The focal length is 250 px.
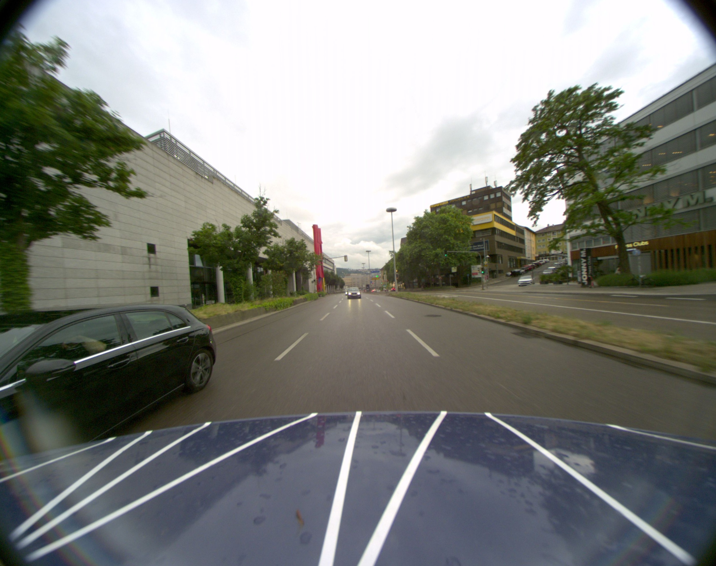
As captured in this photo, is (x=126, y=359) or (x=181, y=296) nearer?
(x=126, y=359)

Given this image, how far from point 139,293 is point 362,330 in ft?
53.8

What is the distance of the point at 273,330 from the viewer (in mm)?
9743

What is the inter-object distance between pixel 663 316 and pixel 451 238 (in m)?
46.4

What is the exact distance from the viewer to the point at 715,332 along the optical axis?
6.48 m

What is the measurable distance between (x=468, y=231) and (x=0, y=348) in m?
60.5

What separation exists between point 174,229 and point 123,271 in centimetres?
573

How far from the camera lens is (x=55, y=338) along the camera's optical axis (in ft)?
7.48

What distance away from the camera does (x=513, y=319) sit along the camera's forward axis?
8.67m

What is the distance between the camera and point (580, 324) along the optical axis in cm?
833

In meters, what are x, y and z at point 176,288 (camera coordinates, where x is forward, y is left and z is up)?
(19.82, 14.40, -0.22)

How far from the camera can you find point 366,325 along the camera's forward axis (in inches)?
396

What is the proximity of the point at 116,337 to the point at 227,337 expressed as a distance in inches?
245

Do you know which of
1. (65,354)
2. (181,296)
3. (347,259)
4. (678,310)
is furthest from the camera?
(347,259)

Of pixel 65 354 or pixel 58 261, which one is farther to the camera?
pixel 58 261

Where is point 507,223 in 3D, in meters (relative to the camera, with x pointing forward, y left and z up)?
(71.64, -42.10, 17.63)

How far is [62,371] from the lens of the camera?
2604 millimetres

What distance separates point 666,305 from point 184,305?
98.0 feet

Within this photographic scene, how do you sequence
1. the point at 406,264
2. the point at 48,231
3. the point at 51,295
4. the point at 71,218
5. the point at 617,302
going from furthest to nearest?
the point at 406,264 > the point at 617,302 > the point at 51,295 > the point at 71,218 > the point at 48,231

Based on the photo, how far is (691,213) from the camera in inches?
844

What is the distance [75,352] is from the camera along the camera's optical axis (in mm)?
2578

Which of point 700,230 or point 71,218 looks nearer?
point 71,218

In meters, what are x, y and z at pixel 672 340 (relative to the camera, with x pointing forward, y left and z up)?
(5.31, -6.60, -1.14)
